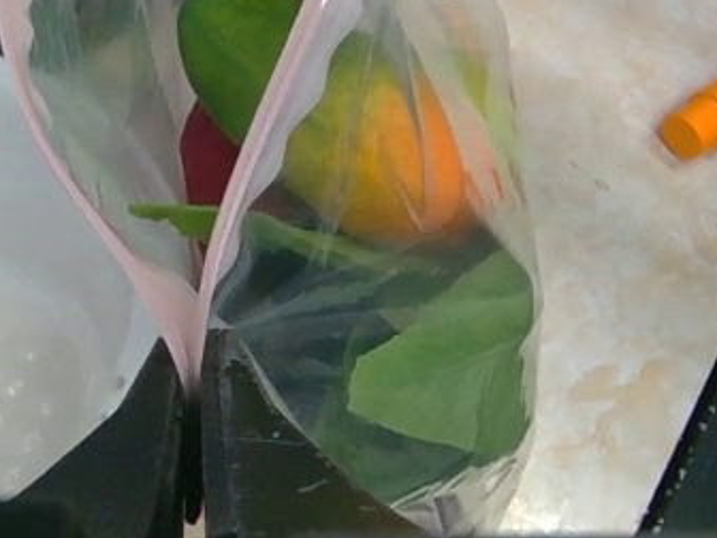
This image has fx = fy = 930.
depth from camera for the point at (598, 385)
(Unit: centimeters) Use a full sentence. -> The point at (598, 385) sits 45.3 cm from the camera.
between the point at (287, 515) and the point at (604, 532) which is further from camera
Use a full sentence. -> For the point at (287, 515) versus the point at (604, 532), the deeper object is the point at (287, 515).
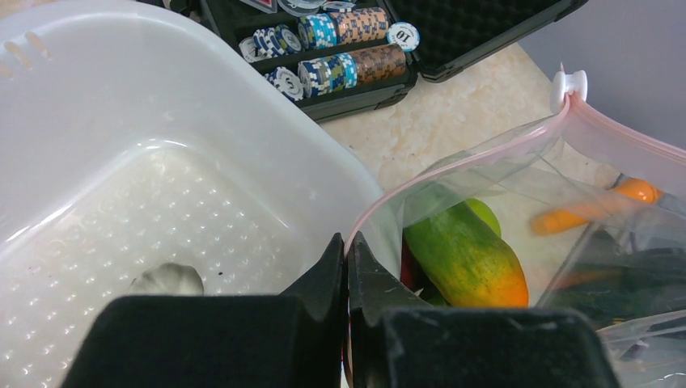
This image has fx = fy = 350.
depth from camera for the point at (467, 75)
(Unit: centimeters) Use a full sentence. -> The point at (467, 75) sits 51.9 cm from the camera.
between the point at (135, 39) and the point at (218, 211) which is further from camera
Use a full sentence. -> For the point at (135, 39) versus the point at (218, 211), the deeper object is the point at (218, 211).
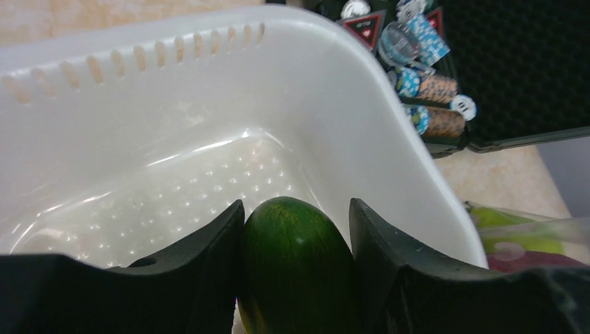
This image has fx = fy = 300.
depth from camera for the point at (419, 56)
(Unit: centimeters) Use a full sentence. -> The point at (419, 56) sits 41.6 cm from the camera.
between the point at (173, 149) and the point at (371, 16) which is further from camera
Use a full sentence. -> For the point at (173, 149) versus the point at (371, 16), the deeper object is the point at (371, 16).
